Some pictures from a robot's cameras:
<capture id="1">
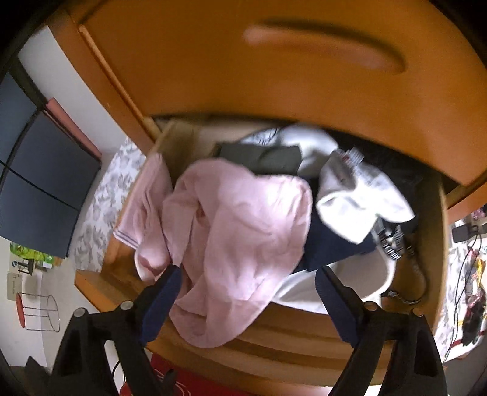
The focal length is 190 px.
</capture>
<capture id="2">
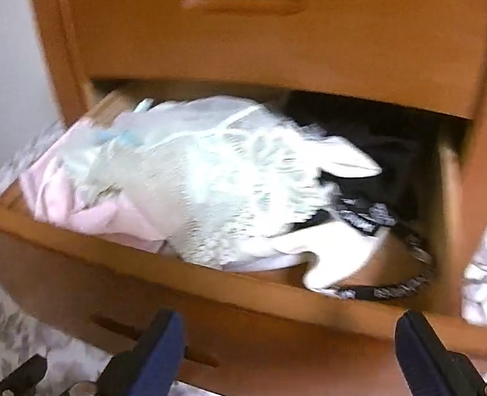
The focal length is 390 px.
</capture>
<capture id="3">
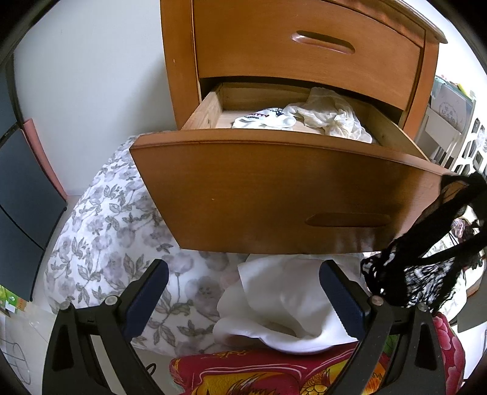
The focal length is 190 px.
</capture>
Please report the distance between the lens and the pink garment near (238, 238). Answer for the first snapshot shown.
0.123 metres
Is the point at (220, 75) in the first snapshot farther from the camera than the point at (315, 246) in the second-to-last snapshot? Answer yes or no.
No
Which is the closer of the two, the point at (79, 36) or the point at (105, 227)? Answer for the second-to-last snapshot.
The point at (105, 227)
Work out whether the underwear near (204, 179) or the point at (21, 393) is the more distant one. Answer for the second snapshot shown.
The underwear near (204, 179)
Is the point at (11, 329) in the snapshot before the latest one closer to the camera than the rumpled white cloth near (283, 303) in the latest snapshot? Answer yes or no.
No
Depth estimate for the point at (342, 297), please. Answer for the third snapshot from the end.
0.074 metres
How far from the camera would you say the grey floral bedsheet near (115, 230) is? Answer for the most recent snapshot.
0.375 metres
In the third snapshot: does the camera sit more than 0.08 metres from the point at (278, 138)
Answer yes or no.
Yes
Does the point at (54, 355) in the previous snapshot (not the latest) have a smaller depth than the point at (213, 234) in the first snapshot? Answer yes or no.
No
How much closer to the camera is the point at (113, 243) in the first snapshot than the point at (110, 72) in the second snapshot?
0.197 metres
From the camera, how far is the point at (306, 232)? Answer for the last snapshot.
0.177 metres
